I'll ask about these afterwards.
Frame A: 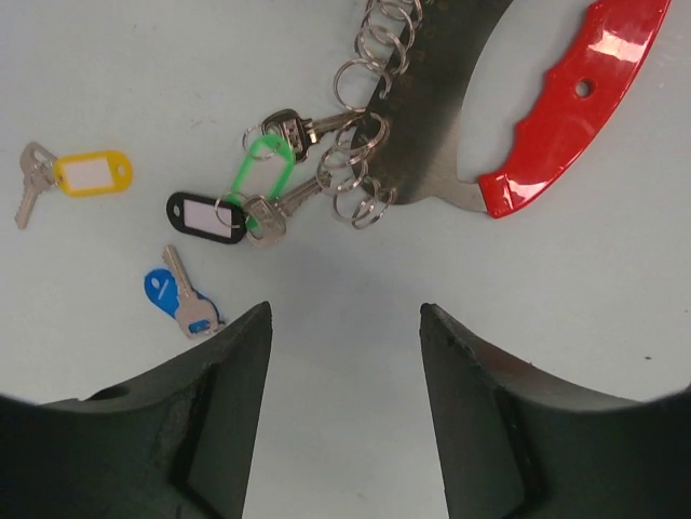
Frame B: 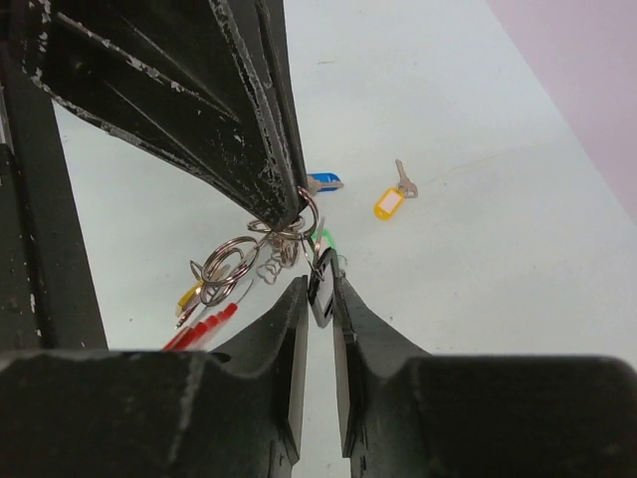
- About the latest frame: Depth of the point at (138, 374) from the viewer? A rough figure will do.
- 33 mm
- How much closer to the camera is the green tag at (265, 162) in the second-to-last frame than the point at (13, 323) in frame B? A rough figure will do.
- 91 mm
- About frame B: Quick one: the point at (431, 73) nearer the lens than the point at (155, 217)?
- no
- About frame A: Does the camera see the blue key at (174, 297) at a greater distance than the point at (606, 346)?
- yes
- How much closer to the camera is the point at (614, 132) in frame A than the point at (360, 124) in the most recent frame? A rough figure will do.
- 314 mm
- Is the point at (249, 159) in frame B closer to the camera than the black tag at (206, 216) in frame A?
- yes
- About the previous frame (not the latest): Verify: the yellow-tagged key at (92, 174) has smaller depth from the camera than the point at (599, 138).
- no
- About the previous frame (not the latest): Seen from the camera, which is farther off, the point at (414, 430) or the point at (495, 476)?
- the point at (414, 430)
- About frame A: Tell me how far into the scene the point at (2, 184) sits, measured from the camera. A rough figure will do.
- 244 mm
